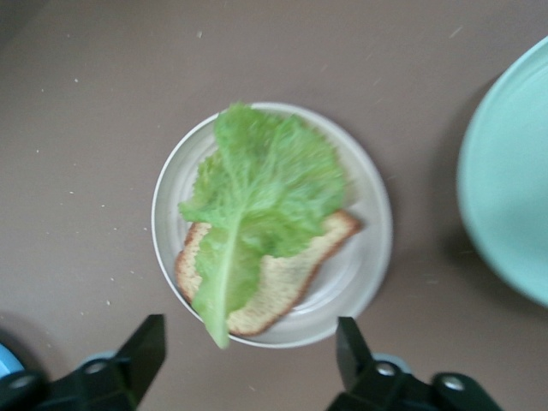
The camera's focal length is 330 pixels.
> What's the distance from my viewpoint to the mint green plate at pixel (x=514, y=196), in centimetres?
23.1cm
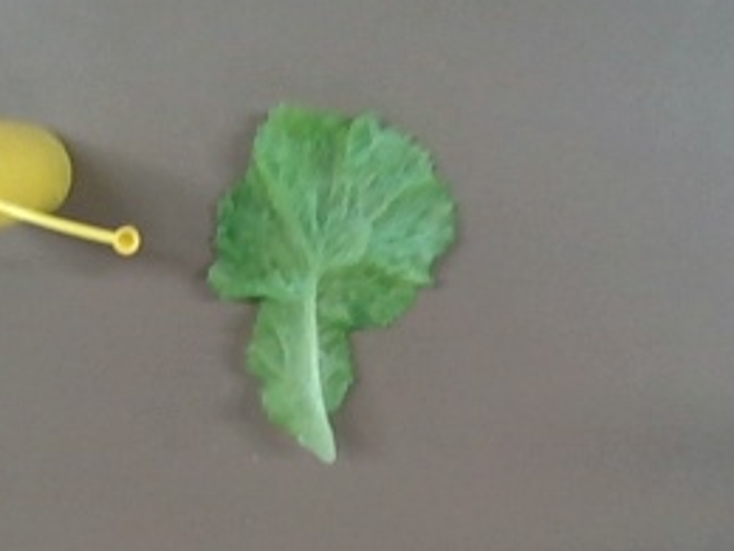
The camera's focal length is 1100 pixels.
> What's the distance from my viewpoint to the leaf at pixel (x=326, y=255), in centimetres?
54.9cm
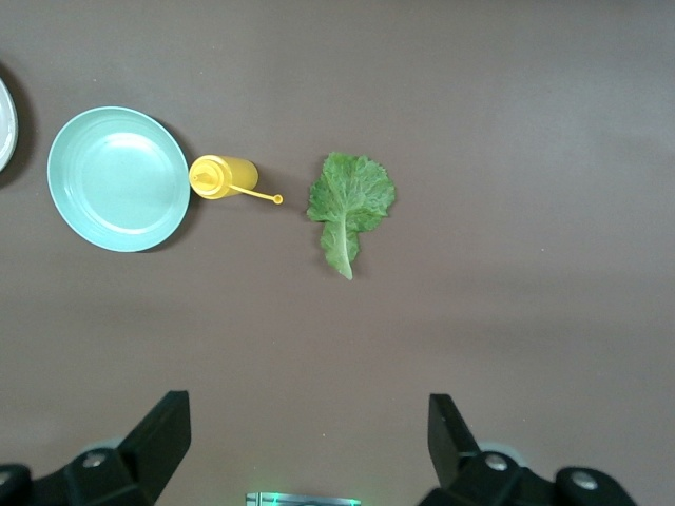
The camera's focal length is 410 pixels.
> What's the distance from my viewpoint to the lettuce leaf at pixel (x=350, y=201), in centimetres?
56.7cm
